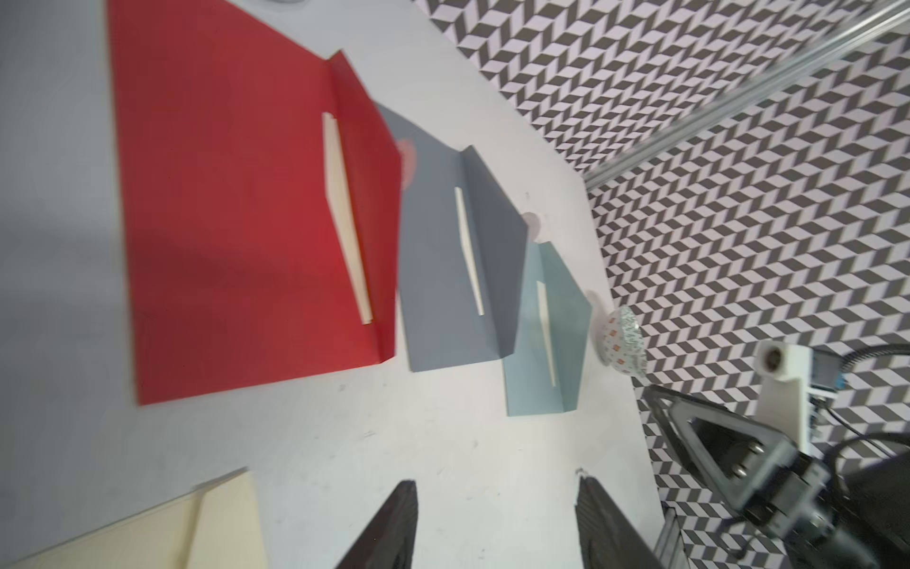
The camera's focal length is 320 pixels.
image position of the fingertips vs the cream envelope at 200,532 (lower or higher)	higher
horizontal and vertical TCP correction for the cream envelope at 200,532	12.2 centimeters left and 5.4 centimeters down
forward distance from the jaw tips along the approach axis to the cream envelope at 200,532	1.8 centimeters
